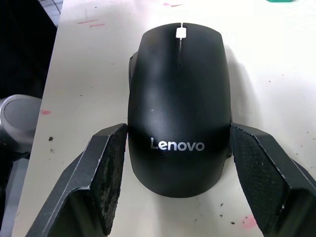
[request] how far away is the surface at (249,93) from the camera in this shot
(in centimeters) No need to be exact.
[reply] 13 cm
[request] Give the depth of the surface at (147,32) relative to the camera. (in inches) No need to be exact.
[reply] 6 in
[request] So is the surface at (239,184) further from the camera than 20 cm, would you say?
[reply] Nope
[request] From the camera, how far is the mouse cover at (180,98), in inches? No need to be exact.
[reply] 4 in
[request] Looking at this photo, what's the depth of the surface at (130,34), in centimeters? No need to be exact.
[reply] 18 cm
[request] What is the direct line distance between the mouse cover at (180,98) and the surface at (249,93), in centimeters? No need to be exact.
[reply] 6 cm
